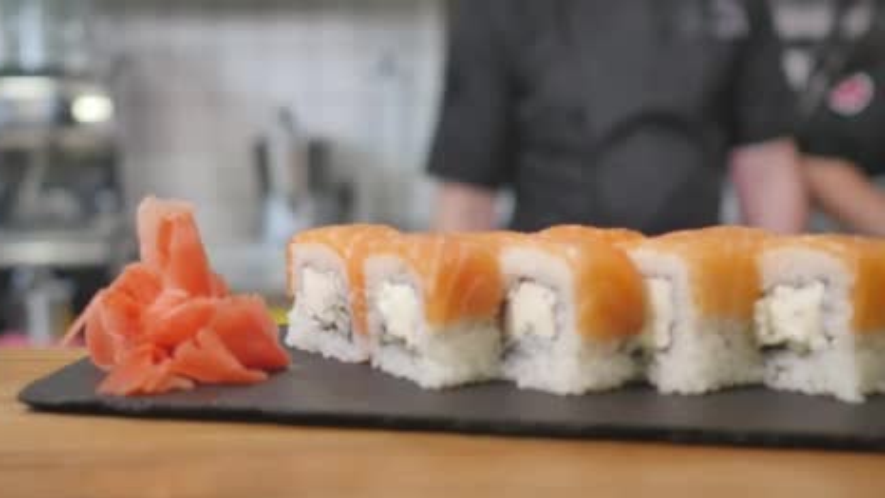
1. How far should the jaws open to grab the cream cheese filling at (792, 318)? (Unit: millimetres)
I'd put it at 17 millimeters.
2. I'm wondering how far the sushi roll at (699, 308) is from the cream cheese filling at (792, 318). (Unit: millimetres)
~24 millimeters
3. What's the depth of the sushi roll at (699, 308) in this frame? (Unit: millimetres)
417 millimeters.
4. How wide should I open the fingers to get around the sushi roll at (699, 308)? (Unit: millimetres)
That'd be about 27 millimeters.
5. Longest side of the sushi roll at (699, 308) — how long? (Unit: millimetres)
42 millimeters or so.
